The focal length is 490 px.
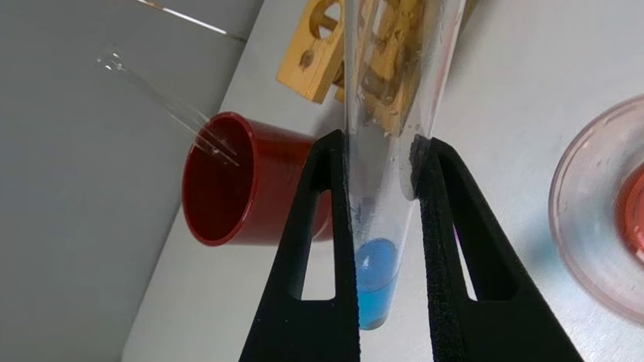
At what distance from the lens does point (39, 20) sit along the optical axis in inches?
14.66

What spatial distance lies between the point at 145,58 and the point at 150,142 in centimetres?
8.2

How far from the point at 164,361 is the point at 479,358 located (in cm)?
49.3

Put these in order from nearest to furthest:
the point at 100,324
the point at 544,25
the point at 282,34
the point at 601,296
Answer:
1. the point at 601,296
2. the point at 544,25
3. the point at 282,34
4. the point at 100,324

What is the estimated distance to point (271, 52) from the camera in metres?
0.437

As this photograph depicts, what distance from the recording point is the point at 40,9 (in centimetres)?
36.9

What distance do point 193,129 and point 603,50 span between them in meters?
0.370

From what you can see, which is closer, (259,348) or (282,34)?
(259,348)

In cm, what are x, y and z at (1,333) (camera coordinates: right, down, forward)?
(-30.4, 14.5, 47.8)

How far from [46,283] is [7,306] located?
3.7cm

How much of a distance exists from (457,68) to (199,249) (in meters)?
0.306

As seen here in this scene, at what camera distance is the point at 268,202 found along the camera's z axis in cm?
28.4

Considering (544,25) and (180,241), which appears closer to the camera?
(544,25)

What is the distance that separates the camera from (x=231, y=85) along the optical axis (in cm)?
47.8

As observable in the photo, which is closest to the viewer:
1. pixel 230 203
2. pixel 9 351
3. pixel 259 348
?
pixel 259 348

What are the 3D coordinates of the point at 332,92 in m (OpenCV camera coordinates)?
(0.008, -0.068, 0.372)

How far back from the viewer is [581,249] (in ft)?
0.730

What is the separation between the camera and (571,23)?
0.247 m

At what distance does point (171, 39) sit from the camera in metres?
0.434

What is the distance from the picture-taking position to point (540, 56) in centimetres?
25.7

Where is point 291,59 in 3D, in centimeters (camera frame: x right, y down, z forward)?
(-1.7, -6.6, 26.8)

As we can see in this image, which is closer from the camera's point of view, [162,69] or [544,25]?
[544,25]

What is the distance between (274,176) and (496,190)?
12.5 centimetres
